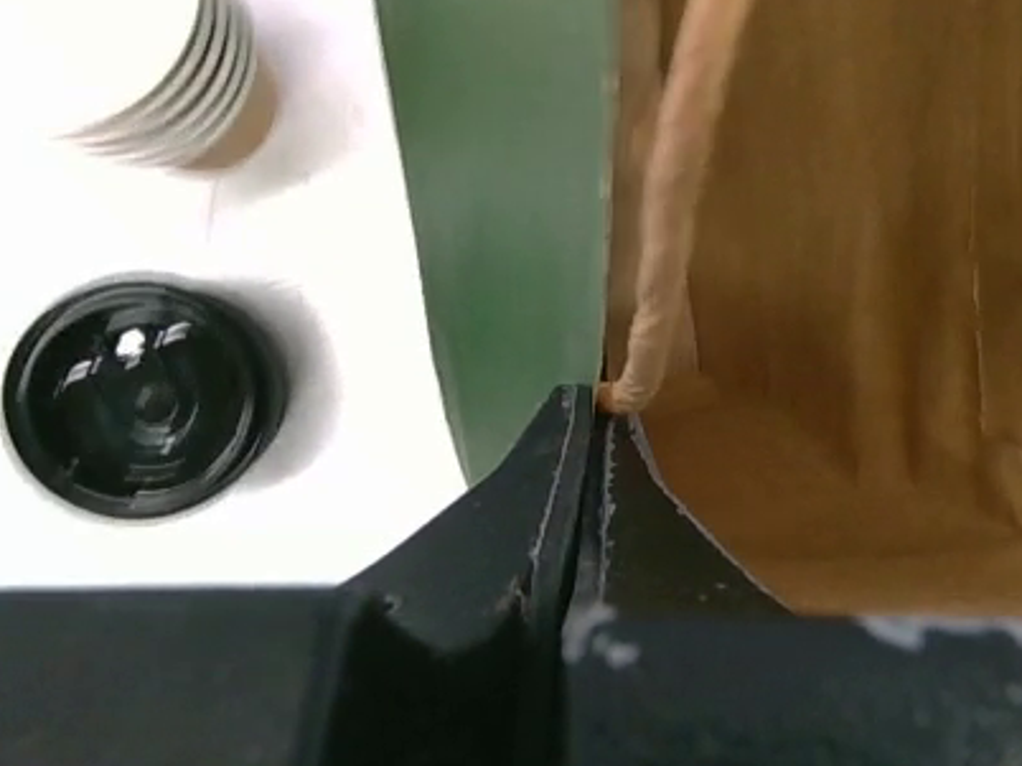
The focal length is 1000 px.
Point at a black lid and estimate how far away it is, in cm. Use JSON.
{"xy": [143, 390], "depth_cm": 36.9}
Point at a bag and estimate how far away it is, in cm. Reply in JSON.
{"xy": [873, 405], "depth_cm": 25.8}
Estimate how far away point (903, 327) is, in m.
0.253
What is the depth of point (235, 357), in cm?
36.7
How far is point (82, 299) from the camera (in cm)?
35.0
